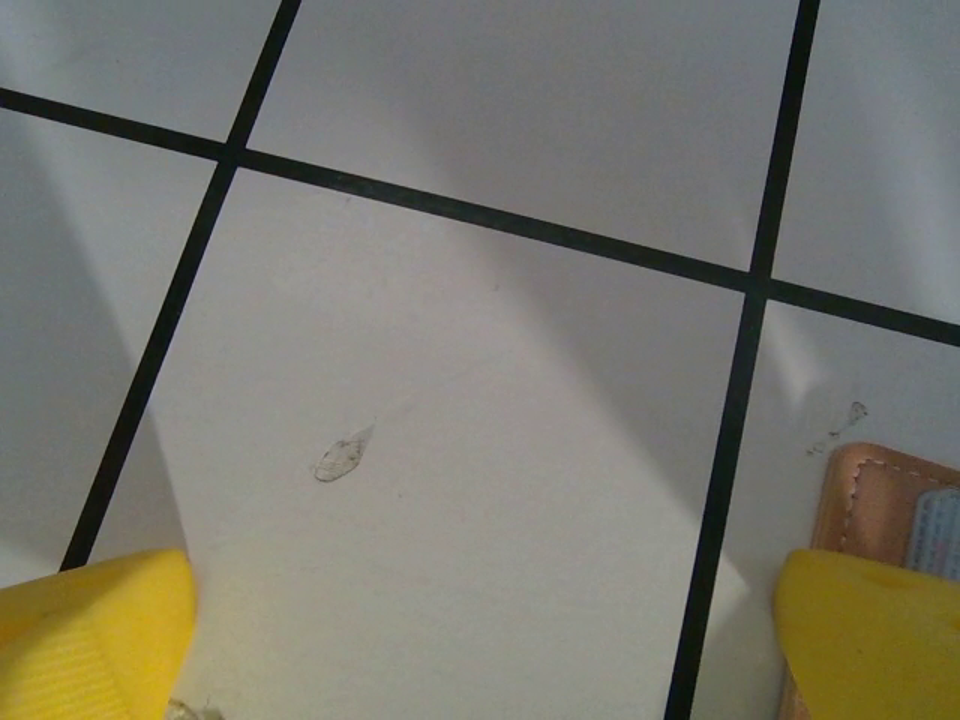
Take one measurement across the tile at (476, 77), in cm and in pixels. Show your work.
Real size ≈ 9.5 cm
Opposite edges: (288, 42), (772, 134)
Size in pixels = √((772 − 288)² + (134 − 42)²) = 493 px
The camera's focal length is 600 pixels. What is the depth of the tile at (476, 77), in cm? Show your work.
Distance from the camera = focal length × real size ÷ size in pixels = 600 × 9.5 ÷ 493 = 11.6 cm
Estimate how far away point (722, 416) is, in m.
0.101
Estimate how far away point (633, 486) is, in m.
0.098
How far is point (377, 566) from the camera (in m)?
0.096
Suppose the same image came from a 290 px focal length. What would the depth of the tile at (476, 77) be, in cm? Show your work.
Distance from the camera = focal length × real size ÷ size in pixels = 290 × 9.5 ÷ 493 = 5.6 cm
